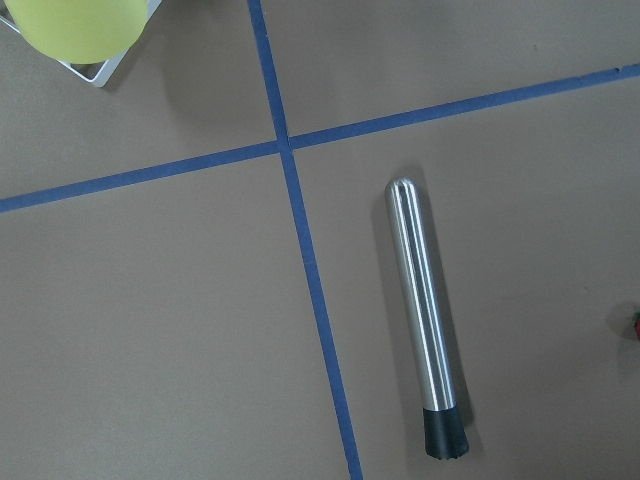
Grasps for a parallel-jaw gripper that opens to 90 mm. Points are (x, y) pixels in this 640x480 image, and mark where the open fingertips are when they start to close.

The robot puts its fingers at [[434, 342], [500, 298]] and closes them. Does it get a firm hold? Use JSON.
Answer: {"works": false, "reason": "finger_hits_object"}

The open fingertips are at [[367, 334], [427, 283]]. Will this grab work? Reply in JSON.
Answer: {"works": false, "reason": "finger_hits_object"}

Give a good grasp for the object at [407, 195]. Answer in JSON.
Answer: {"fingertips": [[391, 320], [451, 310]]}

